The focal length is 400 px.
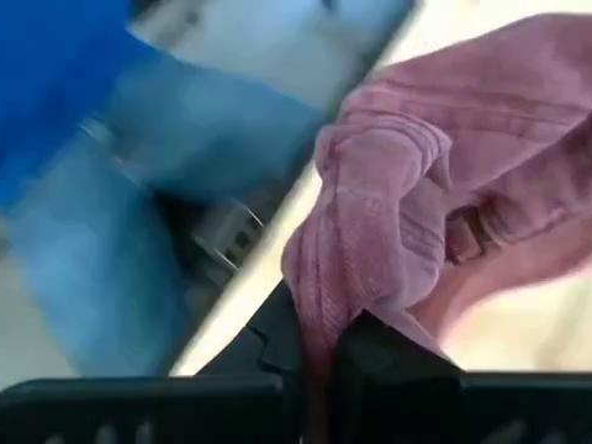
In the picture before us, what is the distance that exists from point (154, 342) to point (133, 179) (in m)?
0.227

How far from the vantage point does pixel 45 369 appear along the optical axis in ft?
4.214

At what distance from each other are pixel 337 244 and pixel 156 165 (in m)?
0.523

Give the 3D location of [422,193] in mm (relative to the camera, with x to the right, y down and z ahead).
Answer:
(34, -8, 113)

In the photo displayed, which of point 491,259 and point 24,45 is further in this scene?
point 24,45

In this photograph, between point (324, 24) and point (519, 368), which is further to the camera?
point (324, 24)

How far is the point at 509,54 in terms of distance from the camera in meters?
0.117

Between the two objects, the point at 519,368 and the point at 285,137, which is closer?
the point at 519,368

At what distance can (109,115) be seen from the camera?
571 mm

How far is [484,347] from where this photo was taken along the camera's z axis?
11.13 inches

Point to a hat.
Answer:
(461, 196)

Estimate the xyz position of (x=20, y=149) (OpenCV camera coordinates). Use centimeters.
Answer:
(-38.6, -10.1, 53.0)

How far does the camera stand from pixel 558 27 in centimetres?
12.0

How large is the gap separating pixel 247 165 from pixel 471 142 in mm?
454

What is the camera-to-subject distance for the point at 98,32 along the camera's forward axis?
582 millimetres

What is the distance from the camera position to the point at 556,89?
0.381 ft

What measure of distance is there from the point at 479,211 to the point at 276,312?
0.104m

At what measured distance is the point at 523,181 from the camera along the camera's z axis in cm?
14.9
